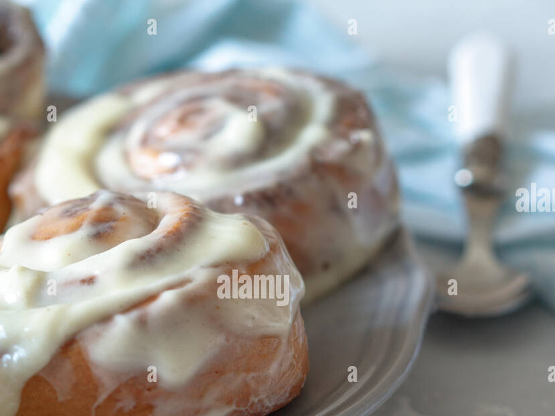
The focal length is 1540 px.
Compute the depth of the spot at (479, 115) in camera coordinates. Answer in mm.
562mm

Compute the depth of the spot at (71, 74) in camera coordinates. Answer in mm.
597mm

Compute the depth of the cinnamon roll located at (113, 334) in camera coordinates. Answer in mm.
378mm

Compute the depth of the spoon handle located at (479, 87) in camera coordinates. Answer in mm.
568mm

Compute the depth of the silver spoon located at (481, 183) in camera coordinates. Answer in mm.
544mm

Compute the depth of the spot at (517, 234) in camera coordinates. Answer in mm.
531mm

